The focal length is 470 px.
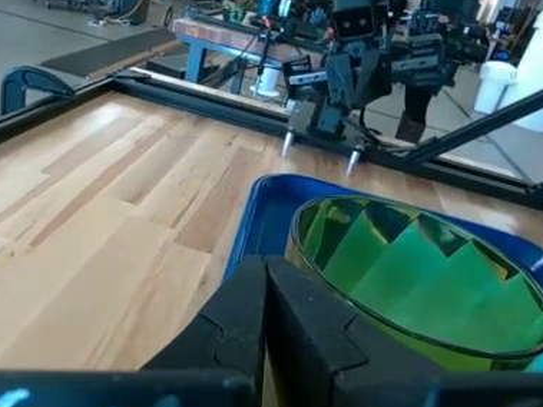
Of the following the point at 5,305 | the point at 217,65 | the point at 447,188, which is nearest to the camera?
the point at 5,305

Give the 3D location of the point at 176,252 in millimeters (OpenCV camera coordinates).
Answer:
(-86, 45, 413)

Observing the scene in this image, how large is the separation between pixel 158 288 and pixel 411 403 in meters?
0.343

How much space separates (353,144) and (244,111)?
0.195 meters

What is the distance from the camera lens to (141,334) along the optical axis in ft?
1.043

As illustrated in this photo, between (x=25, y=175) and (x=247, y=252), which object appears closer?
(x=247, y=252)

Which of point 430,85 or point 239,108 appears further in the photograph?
point 239,108

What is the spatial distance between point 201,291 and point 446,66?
0.395 m

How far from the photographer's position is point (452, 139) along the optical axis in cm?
74.5

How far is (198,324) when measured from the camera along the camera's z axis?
7.1 cm

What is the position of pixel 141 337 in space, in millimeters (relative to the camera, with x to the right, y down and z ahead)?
(-91, 93, 315)

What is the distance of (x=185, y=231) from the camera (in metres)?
0.448

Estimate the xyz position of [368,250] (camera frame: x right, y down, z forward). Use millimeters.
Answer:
(40, 20, 201)

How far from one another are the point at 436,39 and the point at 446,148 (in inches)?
9.91

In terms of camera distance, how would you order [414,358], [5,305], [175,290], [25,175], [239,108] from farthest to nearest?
[239,108], [25,175], [175,290], [5,305], [414,358]

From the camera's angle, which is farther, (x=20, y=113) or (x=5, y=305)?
(x=20, y=113)

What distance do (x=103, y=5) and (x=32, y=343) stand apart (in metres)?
5.375

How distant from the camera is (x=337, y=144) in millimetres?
760

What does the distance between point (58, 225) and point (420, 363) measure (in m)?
0.398

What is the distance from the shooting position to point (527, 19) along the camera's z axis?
4168 mm

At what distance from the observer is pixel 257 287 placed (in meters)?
0.087

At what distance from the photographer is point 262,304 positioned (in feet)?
0.264

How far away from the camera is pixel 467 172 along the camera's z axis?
804 mm
